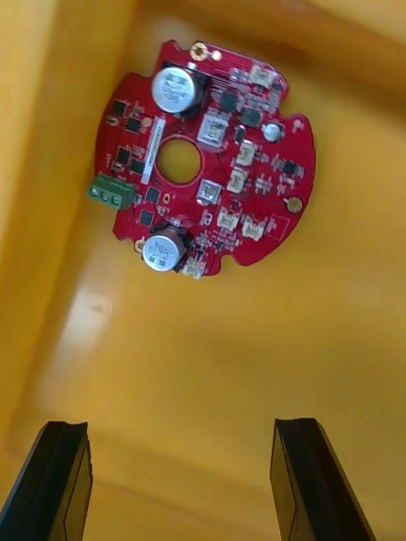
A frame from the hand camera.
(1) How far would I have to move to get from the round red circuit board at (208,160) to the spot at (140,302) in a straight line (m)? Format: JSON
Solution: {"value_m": 0.082}
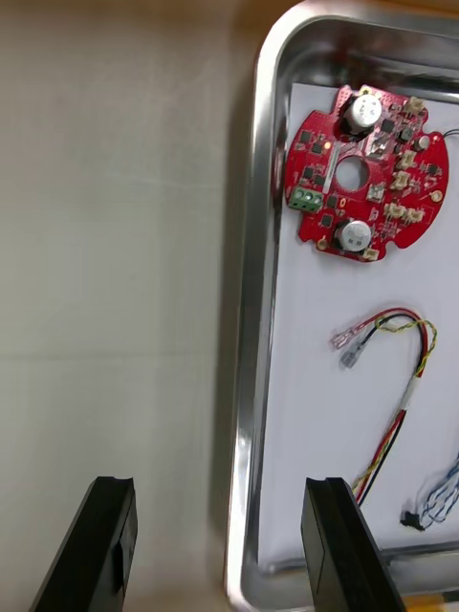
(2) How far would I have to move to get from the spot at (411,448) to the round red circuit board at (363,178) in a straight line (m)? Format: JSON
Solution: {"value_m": 0.185}
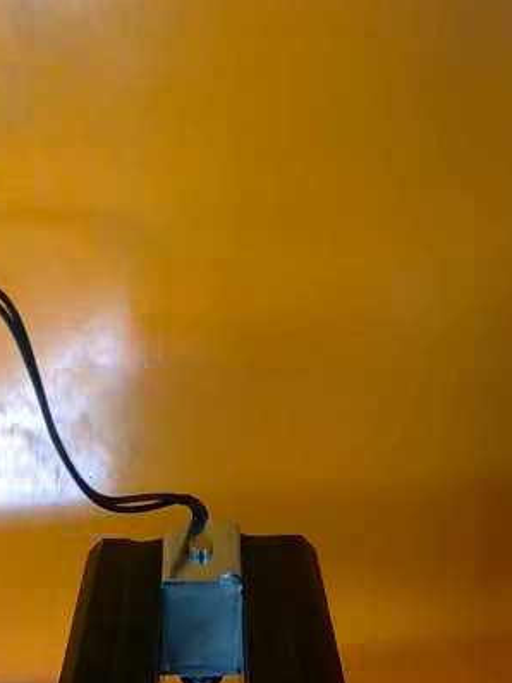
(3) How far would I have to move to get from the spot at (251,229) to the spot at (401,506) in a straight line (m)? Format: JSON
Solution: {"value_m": 0.074}
